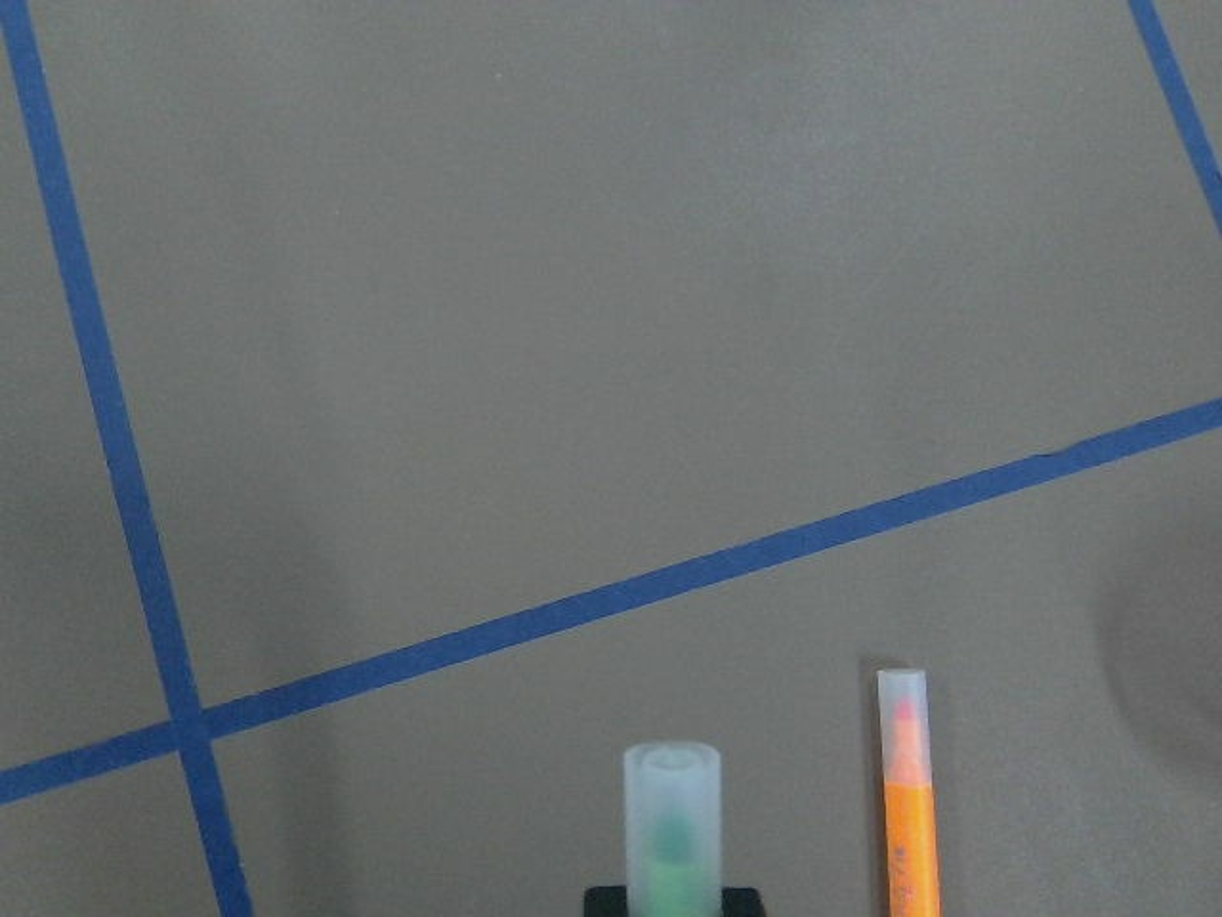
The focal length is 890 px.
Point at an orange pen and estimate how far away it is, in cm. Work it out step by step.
Pixel: (902, 686)
Endpoints: (885, 795), (933, 792)
Size in pixels = sqrt((933 - 885)^2 + (795 - 792)^2) = 48 px
True size ≈ 1.5 cm
Depth = focal length * true size / size in pixels = 890 * 1.5 / 48 = 27.8 cm
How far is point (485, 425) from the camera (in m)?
0.302
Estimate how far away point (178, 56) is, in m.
0.308
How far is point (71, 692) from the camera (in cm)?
28.3
